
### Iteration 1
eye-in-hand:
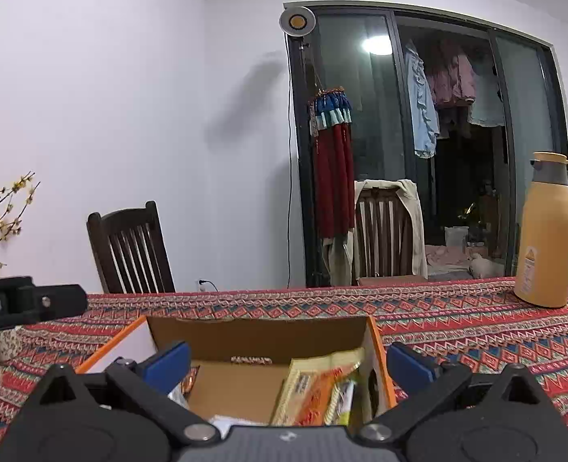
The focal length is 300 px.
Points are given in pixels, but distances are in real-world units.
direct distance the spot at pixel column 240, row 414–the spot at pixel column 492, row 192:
156.6 inches.

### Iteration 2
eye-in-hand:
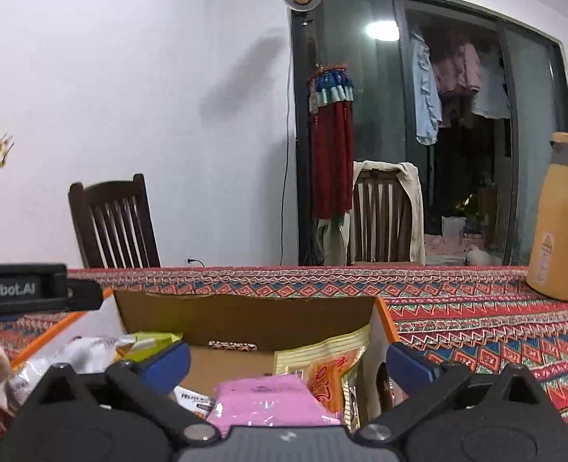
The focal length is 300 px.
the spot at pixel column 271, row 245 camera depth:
75.8 inches.
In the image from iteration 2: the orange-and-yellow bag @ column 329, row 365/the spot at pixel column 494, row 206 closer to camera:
The orange-and-yellow bag @ column 329, row 365.
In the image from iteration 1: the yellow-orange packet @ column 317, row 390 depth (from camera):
10.0 inches.
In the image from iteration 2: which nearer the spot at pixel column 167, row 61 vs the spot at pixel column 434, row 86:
The spot at pixel column 167, row 61.
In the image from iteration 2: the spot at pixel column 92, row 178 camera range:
33.2 inches.
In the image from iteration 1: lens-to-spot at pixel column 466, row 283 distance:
23.5 inches.
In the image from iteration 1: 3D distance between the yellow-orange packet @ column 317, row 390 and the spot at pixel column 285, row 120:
71.5 inches.
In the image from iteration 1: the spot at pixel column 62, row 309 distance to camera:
5.1 inches.
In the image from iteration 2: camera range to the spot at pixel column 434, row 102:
84.9 inches.
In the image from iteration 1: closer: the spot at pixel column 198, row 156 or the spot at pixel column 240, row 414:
The spot at pixel column 240, row 414.
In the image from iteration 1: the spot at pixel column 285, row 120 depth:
72.8 inches.
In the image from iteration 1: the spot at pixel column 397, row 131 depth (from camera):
74.5 inches.
